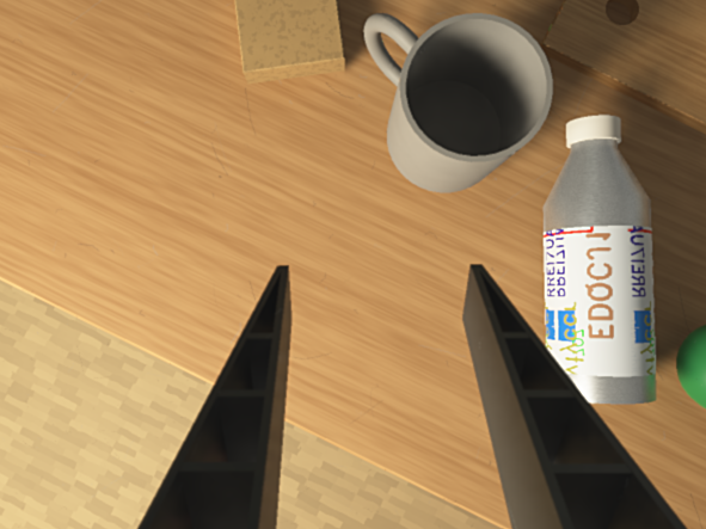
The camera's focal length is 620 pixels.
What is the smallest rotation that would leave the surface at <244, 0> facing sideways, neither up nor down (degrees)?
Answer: 90
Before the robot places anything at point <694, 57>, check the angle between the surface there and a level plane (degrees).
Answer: 0
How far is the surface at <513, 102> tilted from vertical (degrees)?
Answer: 0
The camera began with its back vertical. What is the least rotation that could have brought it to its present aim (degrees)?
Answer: 87
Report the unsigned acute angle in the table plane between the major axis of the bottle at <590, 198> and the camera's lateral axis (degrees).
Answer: 90
